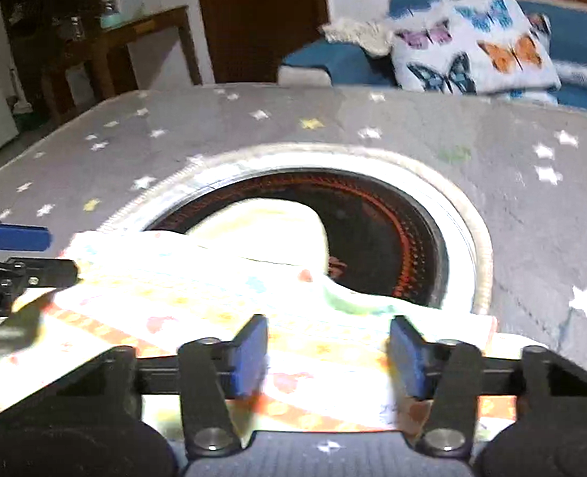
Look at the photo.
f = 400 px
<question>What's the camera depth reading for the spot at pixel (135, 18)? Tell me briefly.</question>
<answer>About 2.25 m from the camera.</answer>
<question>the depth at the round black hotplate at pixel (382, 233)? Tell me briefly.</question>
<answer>About 0.27 m.</answer>
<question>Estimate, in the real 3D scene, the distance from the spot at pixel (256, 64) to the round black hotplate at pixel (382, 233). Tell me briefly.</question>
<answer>Estimated: 2.39 m.</answer>
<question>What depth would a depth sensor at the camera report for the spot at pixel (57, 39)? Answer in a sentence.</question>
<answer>It's roughly 3.20 m from the lens.</answer>
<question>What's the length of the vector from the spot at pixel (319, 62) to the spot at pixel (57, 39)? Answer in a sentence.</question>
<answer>It comes to 3.57 m.</answer>
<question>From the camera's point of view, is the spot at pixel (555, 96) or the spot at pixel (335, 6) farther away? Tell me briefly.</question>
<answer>Farther: the spot at pixel (335, 6)</answer>
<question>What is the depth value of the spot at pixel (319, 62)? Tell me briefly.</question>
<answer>About 1.21 m from the camera.</answer>
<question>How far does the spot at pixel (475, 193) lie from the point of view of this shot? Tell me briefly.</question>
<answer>Maybe 0.28 m.</answer>
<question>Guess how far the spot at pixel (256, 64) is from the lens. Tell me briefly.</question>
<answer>Roughly 2.36 m.</answer>
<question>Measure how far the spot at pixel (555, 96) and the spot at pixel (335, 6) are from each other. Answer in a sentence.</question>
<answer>It comes to 1.18 m.</answer>
